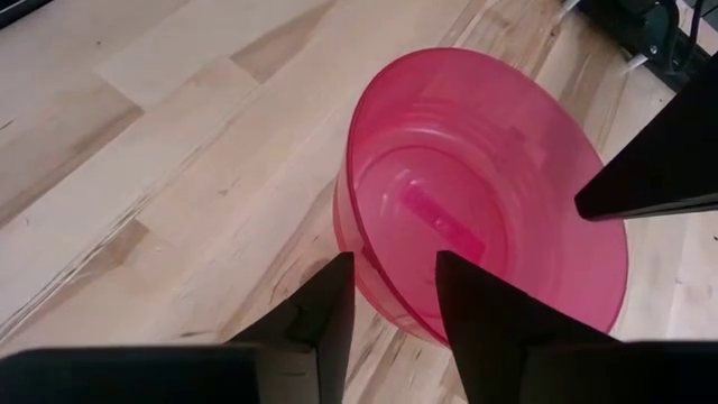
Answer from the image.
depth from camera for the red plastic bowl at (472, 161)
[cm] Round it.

about 16 centimeters

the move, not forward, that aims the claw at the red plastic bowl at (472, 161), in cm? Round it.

4 centimeters to the right, 2 centimeters up

